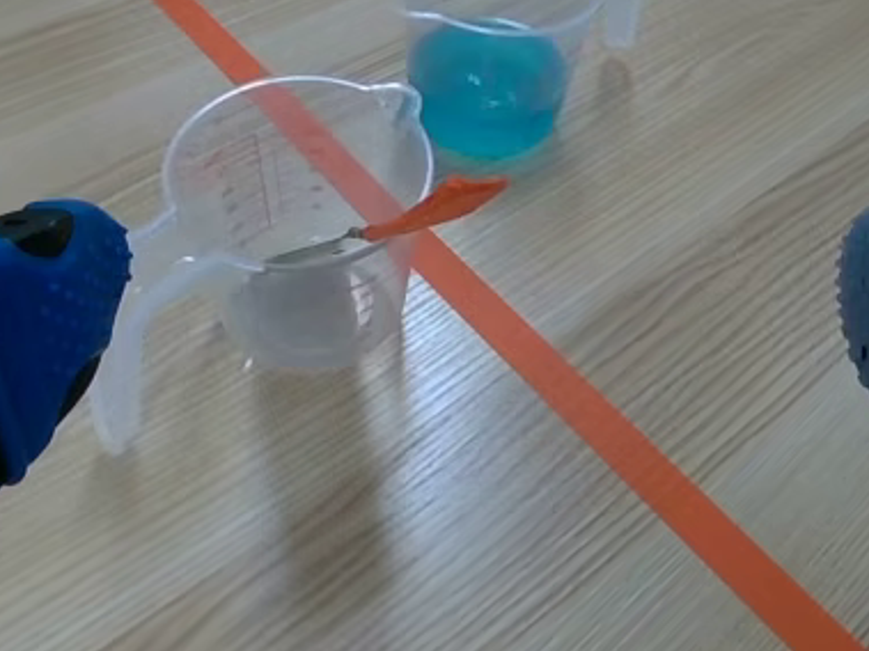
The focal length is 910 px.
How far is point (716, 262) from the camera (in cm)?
40.7
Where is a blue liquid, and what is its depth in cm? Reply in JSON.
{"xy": [489, 90], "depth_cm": 40.7}
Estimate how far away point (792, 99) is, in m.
0.49
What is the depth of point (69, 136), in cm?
44.2
